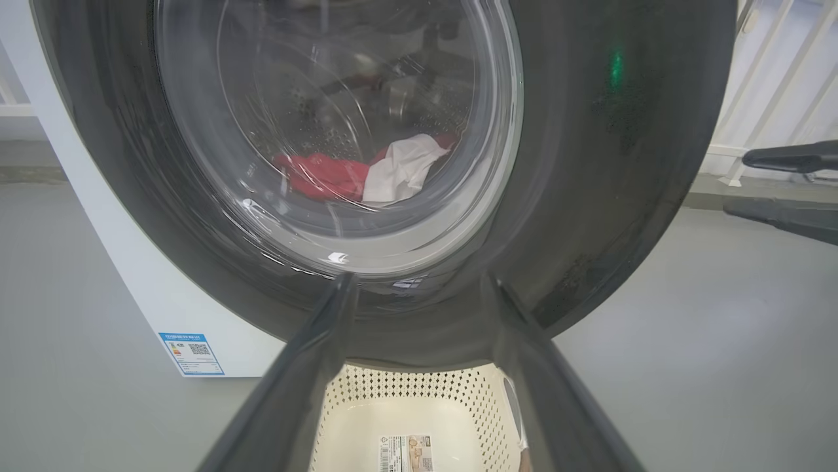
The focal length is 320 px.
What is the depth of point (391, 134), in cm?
41.2
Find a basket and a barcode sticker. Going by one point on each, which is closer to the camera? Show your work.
Basket: at (449, 405), depth: about 54.1 cm
Barcode sticker: at (402, 453), depth: about 48.1 cm
Compare the depths: 48.1 < 54.1
Closer: barcode sticker
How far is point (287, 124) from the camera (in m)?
0.40
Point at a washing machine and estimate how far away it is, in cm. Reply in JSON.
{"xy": [193, 94], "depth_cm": 29.9}
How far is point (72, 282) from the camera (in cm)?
70.8
